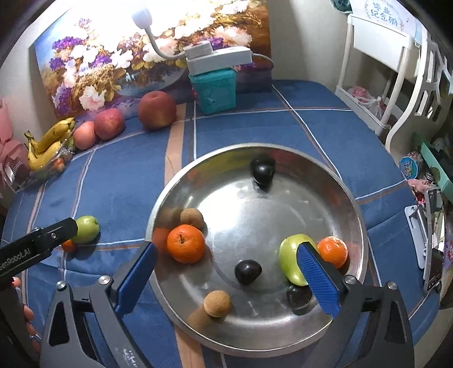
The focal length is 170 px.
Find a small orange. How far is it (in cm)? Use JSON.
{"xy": [186, 245], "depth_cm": 15.5}
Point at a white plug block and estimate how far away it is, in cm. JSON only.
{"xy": [230, 56], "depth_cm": 23.1}
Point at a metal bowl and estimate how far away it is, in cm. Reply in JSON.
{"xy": [247, 220], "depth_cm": 19.7}
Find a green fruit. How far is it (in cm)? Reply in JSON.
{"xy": [87, 224], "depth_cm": 17.7}
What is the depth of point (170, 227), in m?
0.183
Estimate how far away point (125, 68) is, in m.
0.261
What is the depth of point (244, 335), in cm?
12.0
